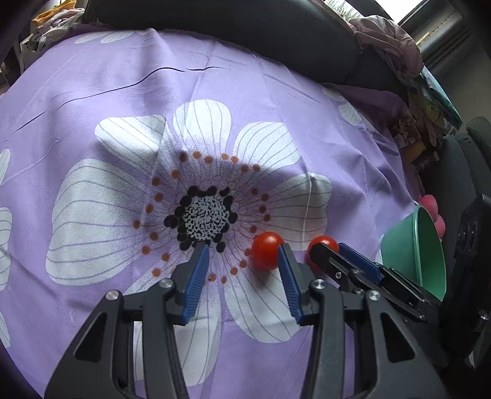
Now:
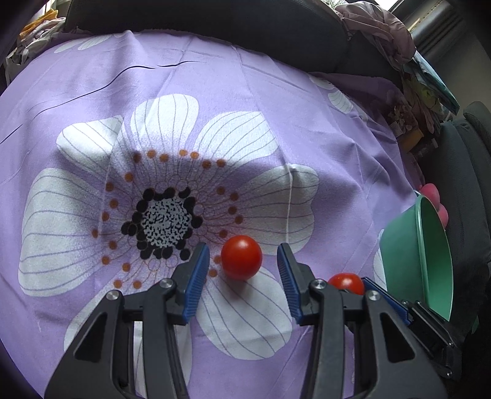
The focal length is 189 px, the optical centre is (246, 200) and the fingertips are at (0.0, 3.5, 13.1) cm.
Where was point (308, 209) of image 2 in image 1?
[323, 212]
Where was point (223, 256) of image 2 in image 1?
[252, 249]
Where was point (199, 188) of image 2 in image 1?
[236, 188]
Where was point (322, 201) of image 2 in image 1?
[334, 206]
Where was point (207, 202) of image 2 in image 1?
[242, 200]
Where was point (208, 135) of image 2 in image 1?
[243, 142]
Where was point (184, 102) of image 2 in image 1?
[217, 109]
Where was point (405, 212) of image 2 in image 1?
[404, 219]
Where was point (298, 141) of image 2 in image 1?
[313, 152]
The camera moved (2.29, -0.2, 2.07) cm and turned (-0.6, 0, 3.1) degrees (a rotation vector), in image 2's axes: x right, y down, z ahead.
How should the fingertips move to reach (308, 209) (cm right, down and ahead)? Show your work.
Match in image 1: (323, 212)
Lens distortion: too large to triangulate
Depth by eye: about 15.3 cm
Right of the camera: about 5.3 cm
Down from the camera: about 0.7 cm
Offset = (right, down, depth) - fingertips = (5.3, 0.7, 15.3) - (0.0, 3.5, 13.1) = (5.3, -2.8, 2.2) cm
Between the fingers? no
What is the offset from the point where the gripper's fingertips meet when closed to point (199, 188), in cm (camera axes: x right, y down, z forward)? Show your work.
Match in image 1: (236, 188)
Lens distortion: small
Without the rotation = (236, 188) rotated by (0.6, 0, -3.1) degrees = (235, 187)
Parallax in x = 235 - 199 = 36 px
Pixels from centre = 235 - 246 = -11 px
Depth = (focal length * move right - pixels from centre * move ahead) / parallax = (189 * 2.29 - (-11) * 2.07) / 36 = (432.81 - (-22.77)) / 36 = 455.58 / 36 = 12.7 cm
Right of the camera: about -3.3 cm
Down from the camera: about -0.9 cm
Offset = (right, down, depth) - fingertips = (-3.3, -0.9, 12.7) - (0.0, 3.5, 13.1) = (-3.3, -4.4, -0.4) cm
Between the fingers? no
